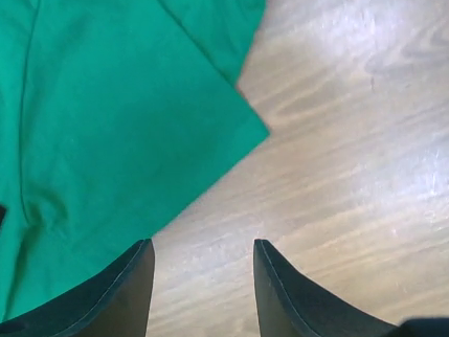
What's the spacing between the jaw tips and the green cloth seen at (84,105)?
17.6 centimeters

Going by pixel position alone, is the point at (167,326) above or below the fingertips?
below

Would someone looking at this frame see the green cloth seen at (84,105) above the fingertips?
yes

